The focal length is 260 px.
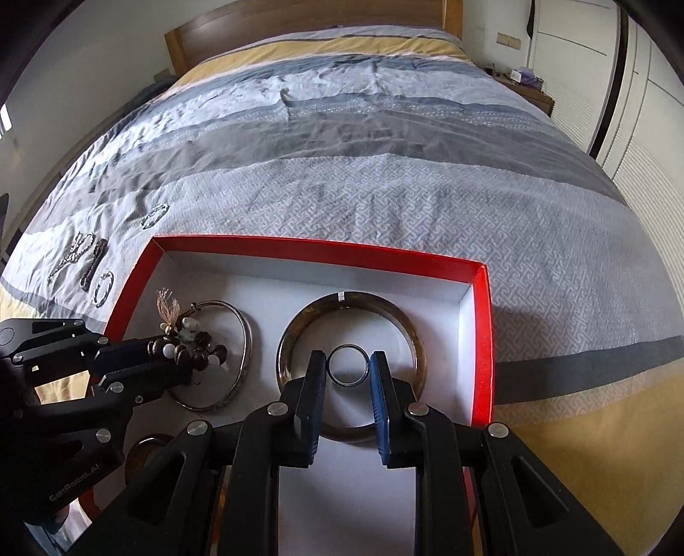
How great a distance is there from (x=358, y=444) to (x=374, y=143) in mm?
251

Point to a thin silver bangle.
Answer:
(243,342)

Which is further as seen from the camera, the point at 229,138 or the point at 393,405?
the point at 229,138

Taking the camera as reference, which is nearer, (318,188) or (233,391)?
(233,391)

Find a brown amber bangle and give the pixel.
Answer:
[305, 318]

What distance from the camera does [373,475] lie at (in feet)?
0.333

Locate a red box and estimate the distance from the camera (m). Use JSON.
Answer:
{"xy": [324, 246], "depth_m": 0.125}

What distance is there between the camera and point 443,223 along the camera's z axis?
166mm

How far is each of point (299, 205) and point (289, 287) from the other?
72mm

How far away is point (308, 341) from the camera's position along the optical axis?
0.135 metres

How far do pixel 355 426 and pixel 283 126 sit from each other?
0.342 meters

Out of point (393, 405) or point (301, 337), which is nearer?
point (393, 405)

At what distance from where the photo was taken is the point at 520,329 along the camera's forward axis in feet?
0.413

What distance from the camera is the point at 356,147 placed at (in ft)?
0.749

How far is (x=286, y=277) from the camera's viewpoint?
0.488 ft

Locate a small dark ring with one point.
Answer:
[347, 365]

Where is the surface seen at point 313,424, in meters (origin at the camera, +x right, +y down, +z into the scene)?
(-0.011, 0.043, 0.077)

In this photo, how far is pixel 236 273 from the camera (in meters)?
0.155

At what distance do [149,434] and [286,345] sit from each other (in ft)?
0.364

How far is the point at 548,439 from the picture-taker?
0.091 m

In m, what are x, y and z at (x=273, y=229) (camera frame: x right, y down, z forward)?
(-0.053, -0.044, 0.180)

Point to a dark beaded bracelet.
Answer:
[197,347]

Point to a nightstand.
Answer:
(526, 89)
